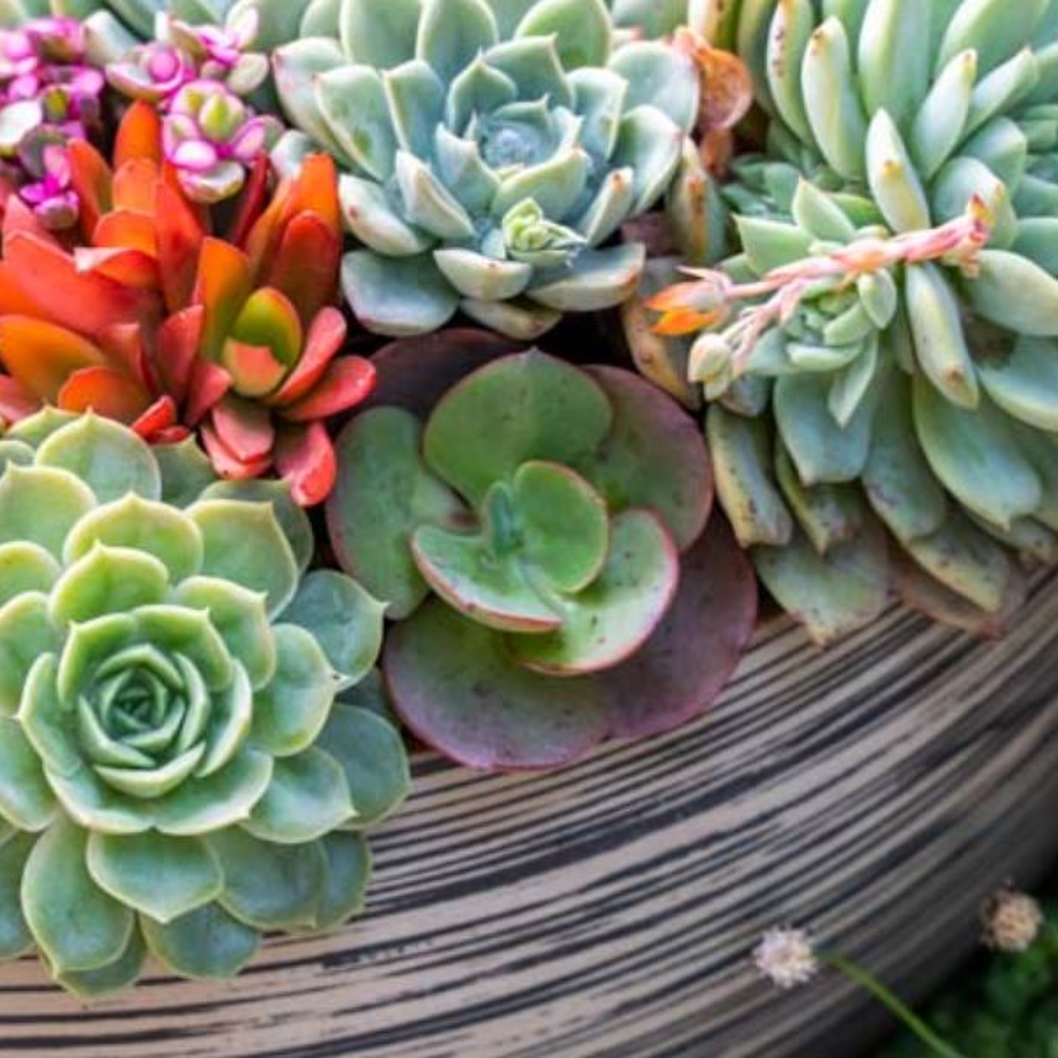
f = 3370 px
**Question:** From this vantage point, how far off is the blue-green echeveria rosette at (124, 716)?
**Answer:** 26.9 inches

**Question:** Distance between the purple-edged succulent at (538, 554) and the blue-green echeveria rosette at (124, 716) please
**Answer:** 4.2 inches

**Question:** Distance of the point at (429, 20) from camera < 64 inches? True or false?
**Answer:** True

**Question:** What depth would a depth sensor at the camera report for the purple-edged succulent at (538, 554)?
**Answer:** 28.8 inches

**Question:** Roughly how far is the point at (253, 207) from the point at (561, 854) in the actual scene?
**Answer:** 6.3 inches

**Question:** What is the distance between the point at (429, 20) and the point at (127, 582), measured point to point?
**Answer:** 5.8 inches

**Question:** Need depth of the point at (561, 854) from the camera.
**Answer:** 29.6 inches

